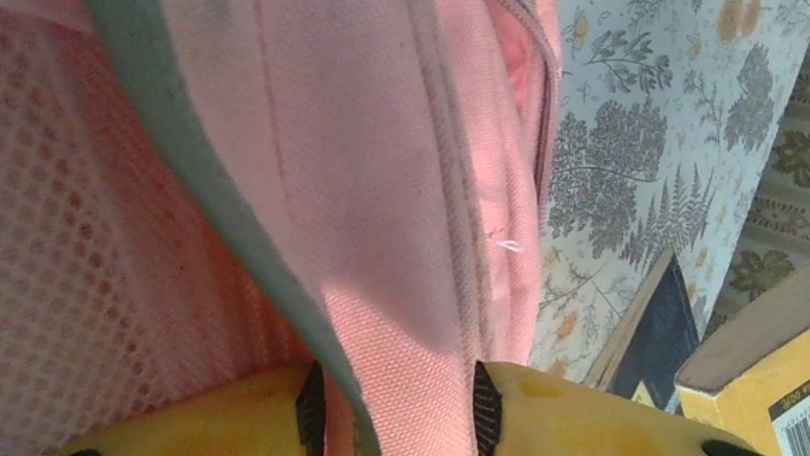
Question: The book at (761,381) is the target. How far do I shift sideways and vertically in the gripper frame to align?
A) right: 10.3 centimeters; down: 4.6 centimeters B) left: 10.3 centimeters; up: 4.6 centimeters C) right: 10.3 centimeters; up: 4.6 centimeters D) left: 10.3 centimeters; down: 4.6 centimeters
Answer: A

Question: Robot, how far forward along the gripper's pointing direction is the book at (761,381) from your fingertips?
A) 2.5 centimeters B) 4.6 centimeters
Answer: B

